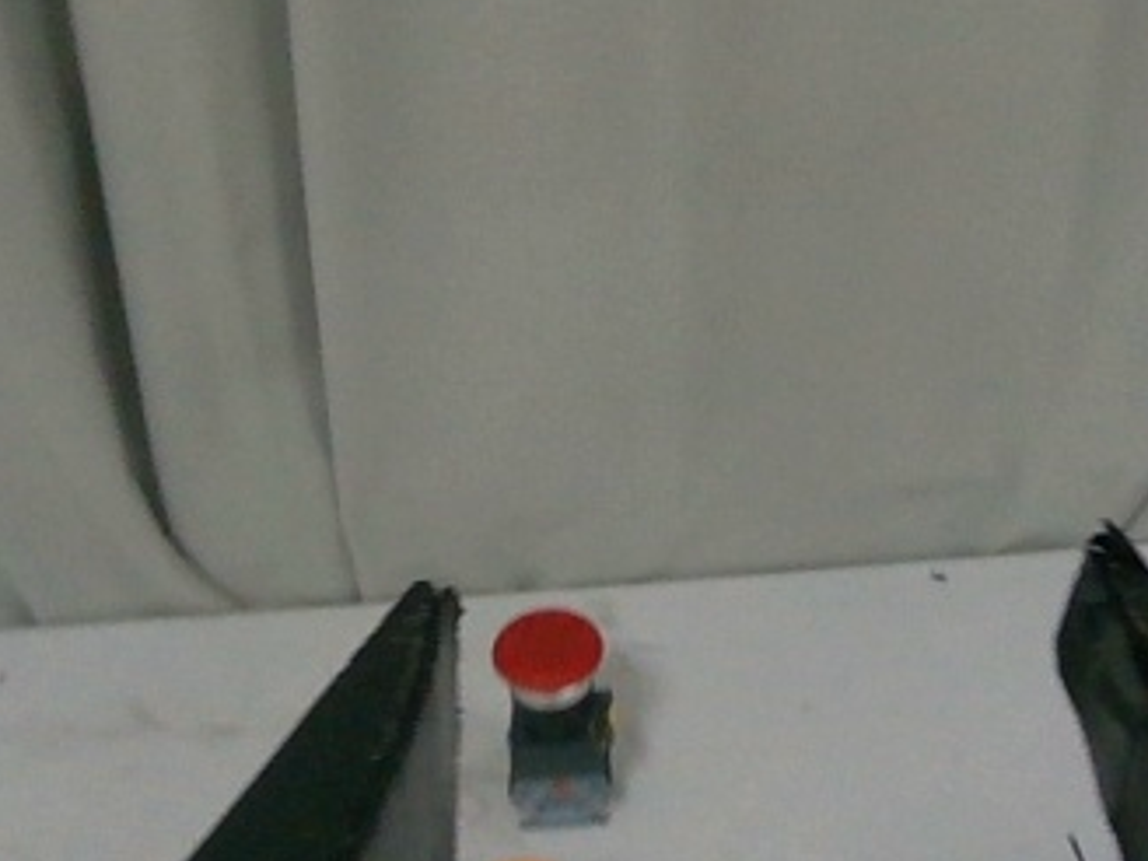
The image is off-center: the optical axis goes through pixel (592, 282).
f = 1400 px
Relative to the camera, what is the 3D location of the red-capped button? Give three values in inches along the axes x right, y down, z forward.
(-0.6, 4.6, 17.2)
